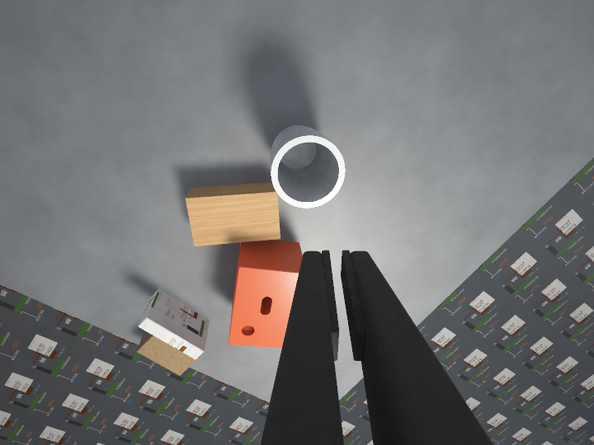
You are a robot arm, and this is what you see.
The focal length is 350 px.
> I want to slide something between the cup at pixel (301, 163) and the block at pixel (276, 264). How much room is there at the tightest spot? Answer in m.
about 0.068 metres
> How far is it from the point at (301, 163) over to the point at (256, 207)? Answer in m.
about 0.059 metres
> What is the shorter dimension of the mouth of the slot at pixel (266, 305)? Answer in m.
about 0.009 metres
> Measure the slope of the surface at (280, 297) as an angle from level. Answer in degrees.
about 0°
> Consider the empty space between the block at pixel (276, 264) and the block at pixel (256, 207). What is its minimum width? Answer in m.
about 0.007 metres
